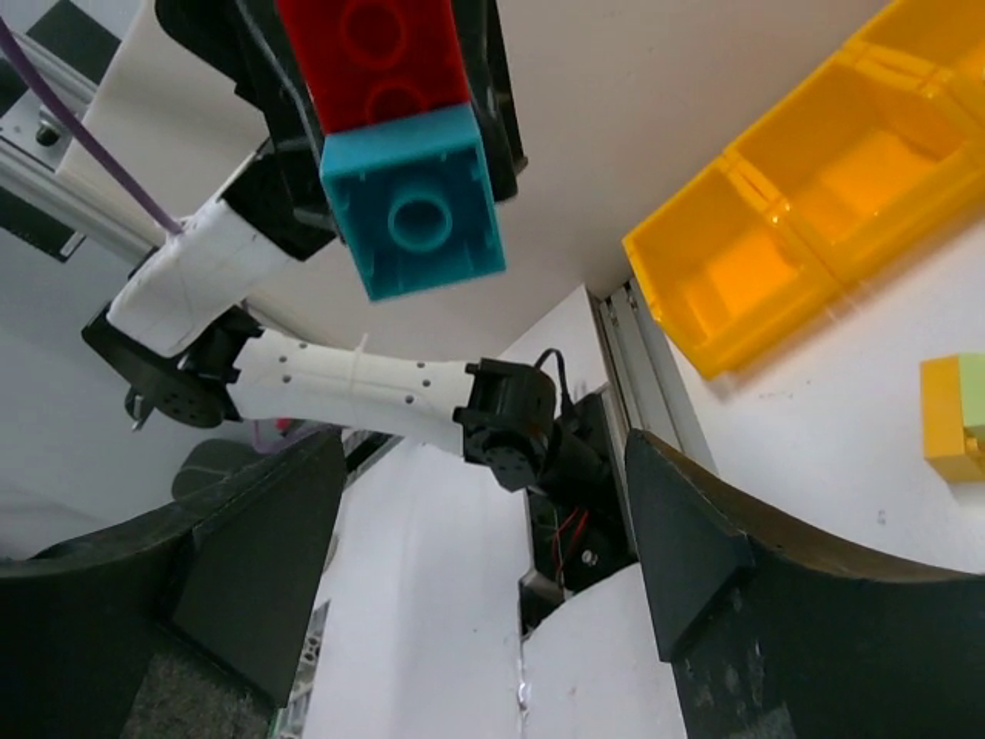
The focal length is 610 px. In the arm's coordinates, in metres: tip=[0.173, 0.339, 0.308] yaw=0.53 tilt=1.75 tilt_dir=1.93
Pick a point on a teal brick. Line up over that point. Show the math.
Teal brick: at (414, 216)
Where the gripper would land: below the picture
Gap right in the picture ≈ 0.030 m
Gap up in the picture ≈ 0.009 m
Picture right, in the arm's axes = (cos(yaw), sin(yaw)) = (cos(0.53), sin(0.53)) = (0.863, 0.506)
Picture up, in the arm's axes = (-sin(yaw), cos(yaw)) = (-0.506, 0.863)
Move = gap right × picture right + gap up × picture up = 0.030 × (0.863, 0.506) + 0.009 × (-0.506, 0.863) = (0.021, 0.023) m
Goal = tip + move = (0.173, 0.339) + (0.021, 0.023) = (0.194, 0.362) m
Distance to move = √(0.021² + 0.023²) = 0.031 m
Lined up already (within 0.02 m)? 0.031 ≥ 0.02, so no
